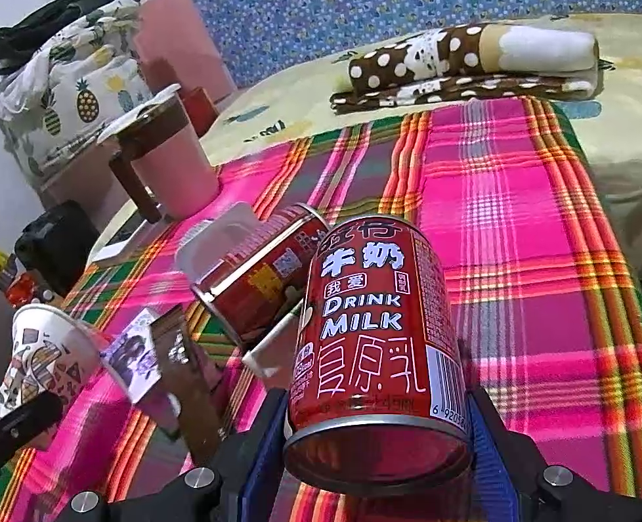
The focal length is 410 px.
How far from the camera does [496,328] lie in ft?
0.577

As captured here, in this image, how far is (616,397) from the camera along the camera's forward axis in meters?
0.124

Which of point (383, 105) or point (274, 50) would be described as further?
point (274, 50)

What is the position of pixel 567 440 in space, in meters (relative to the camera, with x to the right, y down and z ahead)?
(0.092, 0.067, 0.121)

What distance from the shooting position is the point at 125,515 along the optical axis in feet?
0.216

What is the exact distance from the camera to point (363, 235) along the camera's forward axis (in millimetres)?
132

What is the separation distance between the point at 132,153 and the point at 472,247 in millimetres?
349

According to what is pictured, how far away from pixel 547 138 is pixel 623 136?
0.673 feet

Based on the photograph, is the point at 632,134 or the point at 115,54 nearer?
the point at 632,134

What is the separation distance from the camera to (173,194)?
1.416 ft

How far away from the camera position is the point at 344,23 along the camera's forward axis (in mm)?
1227

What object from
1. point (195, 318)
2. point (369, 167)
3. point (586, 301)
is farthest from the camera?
point (369, 167)

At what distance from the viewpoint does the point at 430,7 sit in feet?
3.614

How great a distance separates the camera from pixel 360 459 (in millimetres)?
93

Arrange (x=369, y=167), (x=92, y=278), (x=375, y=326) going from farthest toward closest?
(x=92, y=278), (x=369, y=167), (x=375, y=326)

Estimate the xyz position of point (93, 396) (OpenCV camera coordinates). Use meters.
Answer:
(-0.181, 0.099, 0.268)

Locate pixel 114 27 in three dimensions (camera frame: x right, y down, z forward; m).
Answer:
(-0.644, -0.717, 0.967)

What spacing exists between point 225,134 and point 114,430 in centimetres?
92.0

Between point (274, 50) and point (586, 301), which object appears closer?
point (586, 301)

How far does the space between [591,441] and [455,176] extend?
22.0cm

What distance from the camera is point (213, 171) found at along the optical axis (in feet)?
1.536

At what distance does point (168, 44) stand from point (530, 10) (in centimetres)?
135.0

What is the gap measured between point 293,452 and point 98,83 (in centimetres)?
121.0
